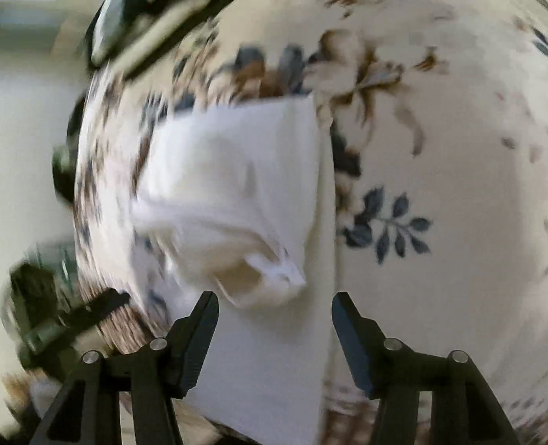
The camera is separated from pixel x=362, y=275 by 0.183 meters.
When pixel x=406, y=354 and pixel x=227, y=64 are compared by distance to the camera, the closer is pixel x=406, y=354.
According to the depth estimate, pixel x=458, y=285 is 0.139 meters from the camera.
